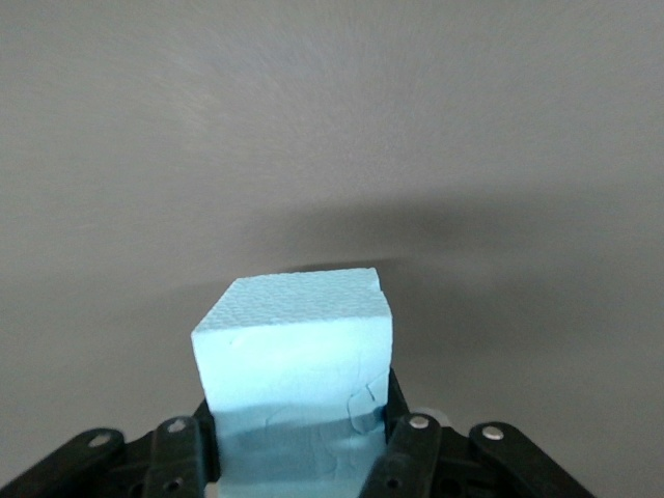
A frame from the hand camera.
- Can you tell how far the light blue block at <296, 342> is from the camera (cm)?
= 11.8
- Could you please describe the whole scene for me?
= A pale blue block sits between two black gripper fingers at the bottom of the picture. Behind it is a plain grey surface with a soft, dark shadow to the right. Nothing else is in view.
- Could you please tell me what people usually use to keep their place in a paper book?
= A bookmark
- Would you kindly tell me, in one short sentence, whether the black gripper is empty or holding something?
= The gripper is holding a block.
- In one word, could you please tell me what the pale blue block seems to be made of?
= Foam
